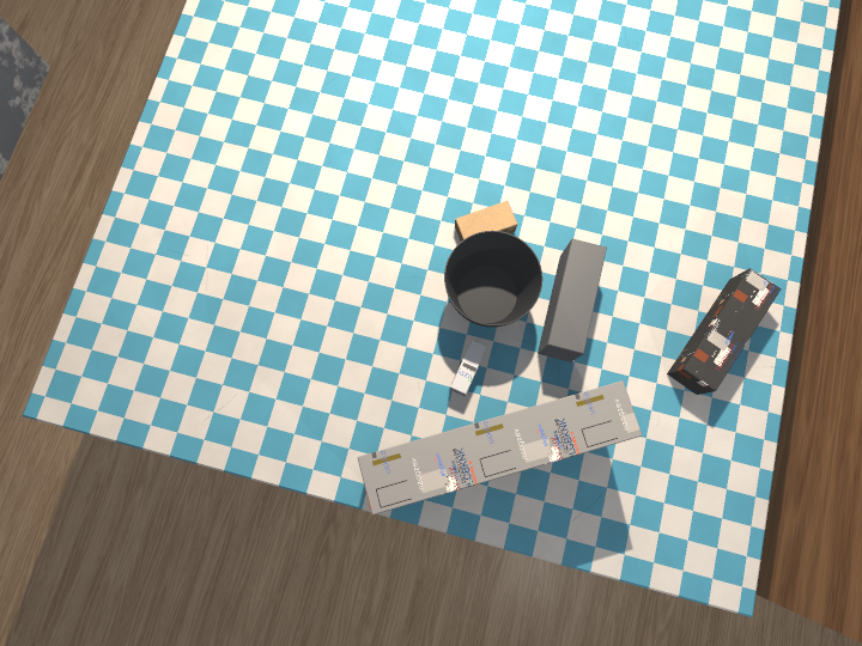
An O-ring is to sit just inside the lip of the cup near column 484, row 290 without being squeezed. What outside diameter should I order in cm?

9.2 centimetres

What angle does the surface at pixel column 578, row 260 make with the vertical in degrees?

90°

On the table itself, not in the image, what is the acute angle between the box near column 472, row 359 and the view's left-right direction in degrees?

65°

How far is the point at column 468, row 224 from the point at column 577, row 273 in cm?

12.6 centimetres

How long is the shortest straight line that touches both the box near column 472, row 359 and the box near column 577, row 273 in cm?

5.4 centimetres

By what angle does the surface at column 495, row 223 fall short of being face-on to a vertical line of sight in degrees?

1°

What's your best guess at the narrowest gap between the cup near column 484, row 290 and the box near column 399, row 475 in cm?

8.1 centimetres

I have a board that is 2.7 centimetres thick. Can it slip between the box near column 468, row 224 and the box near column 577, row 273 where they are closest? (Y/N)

Y

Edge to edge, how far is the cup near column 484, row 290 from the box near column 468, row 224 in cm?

1.6 centimetres

